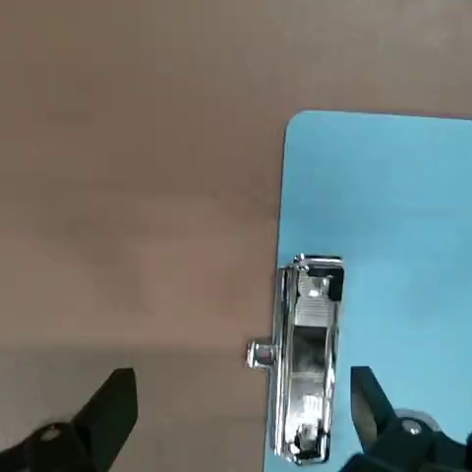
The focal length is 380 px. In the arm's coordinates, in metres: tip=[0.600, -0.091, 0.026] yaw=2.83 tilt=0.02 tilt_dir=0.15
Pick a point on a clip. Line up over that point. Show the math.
Clip: pixel (308, 354)
Where the gripper would land: (249, 352)
Error right in the image ≈ 0.026 m
Error up in the image ≈ 0.000 m
Image right, in the arm's axes = (cos(yaw), sin(yaw)) = (cos(2.83), sin(2.83)) = (-0.952, 0.307)
Image up, in the arm's axes = (-sin(yaw), cos(yaw)) = (-0.307, -0.952)
Move = error right · image right + error up · image up = 0.026 · (-0.952, 0.307) + 0.000 · (-0.307, -0.952) = (-0.025, 0.008) m
New position = tip + move = (0.600, -0.091) + (-0.025, 0.008) = (0.575, -0.083) m
Distance to move = √((-0.025)² + 0.008²) = 0.026 m
Lined up before moving (within 0.02 m)? 0.026 ≥ 0.02, so no
